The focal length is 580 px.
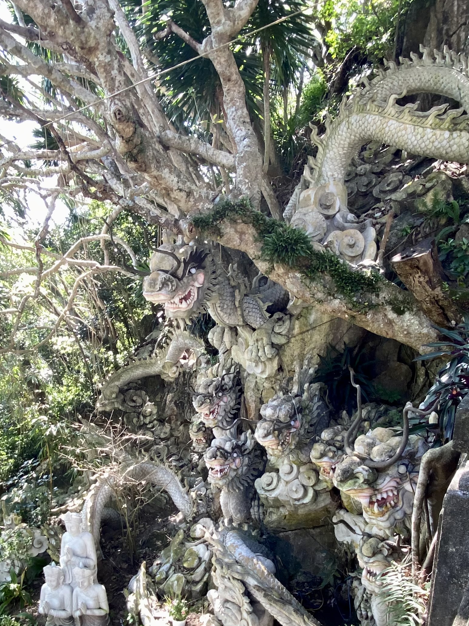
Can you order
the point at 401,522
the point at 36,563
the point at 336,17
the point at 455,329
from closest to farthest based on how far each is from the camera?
the point at 401,522
the point at 455,329
the point at 36,563
the point at 336,17

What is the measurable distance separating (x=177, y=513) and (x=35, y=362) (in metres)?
3.84

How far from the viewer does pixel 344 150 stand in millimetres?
5733

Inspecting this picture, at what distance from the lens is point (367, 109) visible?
565 centimetres

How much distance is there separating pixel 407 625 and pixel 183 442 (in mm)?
5478

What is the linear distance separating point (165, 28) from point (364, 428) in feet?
16.9

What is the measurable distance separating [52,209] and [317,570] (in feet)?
17.4

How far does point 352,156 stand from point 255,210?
1.36 m

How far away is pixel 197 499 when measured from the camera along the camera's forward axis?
649 cm

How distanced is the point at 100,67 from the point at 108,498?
15.8ft

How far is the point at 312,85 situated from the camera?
9617mm

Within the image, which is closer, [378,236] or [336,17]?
[378,236]

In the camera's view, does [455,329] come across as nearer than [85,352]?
Yes

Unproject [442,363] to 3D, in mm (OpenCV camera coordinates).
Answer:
(1715, 449, 4906)

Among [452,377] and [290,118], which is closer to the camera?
[452,377]

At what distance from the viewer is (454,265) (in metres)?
5.03

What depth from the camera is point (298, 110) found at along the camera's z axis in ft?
30.7

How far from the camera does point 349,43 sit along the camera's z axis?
886 centimetres

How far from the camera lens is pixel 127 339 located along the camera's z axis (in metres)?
9.65

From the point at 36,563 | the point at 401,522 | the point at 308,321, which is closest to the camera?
the point at 401,522

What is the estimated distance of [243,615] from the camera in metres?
4.21

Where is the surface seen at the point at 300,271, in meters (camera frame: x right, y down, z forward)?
(0.52, -0.30, 4.78)

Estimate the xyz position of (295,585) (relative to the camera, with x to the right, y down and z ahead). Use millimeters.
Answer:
(543, 2415, 4865)
